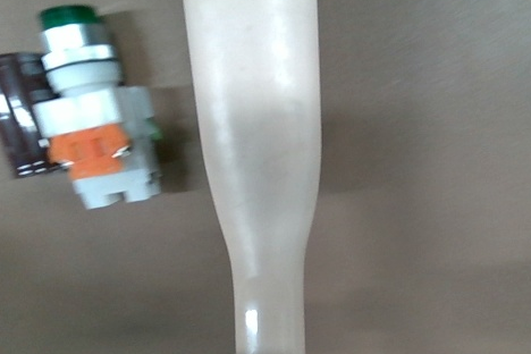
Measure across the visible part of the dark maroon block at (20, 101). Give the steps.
True size ≈ 5.2 cm
Edges: (4, 54), (45, 173)
Apparent size = √((45 − 4)² + (173 − 54)²) = 126 px
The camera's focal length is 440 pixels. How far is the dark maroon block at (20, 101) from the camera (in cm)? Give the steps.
Depth = focal length × true size ÷ apparent size = 440 × 5.2 ÷ 126 = 18.2 cm
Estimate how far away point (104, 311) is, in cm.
24.0
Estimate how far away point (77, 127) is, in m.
0.182
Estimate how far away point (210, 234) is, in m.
0.216
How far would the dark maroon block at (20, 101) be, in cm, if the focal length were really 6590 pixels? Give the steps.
Depth = focal length × true size ÷ apparent size = 6590 × 5.2 ÷ 126 = 272.0 cm
